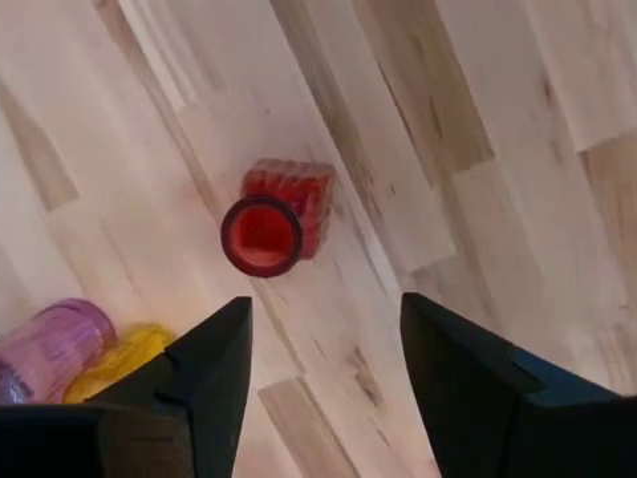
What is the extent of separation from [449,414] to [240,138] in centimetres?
24.0

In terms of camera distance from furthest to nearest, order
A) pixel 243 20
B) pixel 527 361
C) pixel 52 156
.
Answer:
pixel 52 156, pixel 243 20, pixel 527 361

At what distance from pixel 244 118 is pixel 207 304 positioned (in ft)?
0.45

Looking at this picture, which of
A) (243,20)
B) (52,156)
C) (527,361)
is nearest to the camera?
(527,361)

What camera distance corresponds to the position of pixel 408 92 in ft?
0.90

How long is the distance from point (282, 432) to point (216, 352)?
297mm

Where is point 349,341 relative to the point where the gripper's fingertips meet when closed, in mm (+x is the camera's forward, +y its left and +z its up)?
(206, -19, -56)

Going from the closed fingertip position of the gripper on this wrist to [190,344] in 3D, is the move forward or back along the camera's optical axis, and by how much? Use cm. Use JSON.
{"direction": "back", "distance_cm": 3.4}

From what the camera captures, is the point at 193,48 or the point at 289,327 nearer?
the point at 193,48

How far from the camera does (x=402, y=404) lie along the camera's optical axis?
32.5 cm

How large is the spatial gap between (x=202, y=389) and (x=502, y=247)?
0.27 metres

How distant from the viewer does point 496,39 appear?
0.26 m

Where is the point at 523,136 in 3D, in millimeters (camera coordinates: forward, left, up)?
(276, -126, 64)

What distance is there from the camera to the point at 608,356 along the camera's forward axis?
306mm

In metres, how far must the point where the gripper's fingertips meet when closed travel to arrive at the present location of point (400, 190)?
0.19

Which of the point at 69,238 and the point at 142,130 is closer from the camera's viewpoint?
the point at 142,130

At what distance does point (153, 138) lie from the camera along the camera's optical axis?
290mm

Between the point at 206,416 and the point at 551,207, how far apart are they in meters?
0.28

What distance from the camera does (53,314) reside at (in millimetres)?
299

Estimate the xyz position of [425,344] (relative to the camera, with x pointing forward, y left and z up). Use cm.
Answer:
(9.1, -2.2, -2.2)

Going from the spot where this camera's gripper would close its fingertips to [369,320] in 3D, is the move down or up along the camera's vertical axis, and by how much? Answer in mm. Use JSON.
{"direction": "down", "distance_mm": 39}

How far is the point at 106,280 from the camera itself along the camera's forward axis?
12.47 inches

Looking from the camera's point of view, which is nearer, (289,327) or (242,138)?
(242,138)

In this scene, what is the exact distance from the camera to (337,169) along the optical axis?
0.29 m

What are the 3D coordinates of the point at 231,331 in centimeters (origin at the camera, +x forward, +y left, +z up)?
(8.1, 1.7, -1.8)

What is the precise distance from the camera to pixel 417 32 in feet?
0.87

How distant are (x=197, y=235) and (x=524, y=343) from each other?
0.793ft
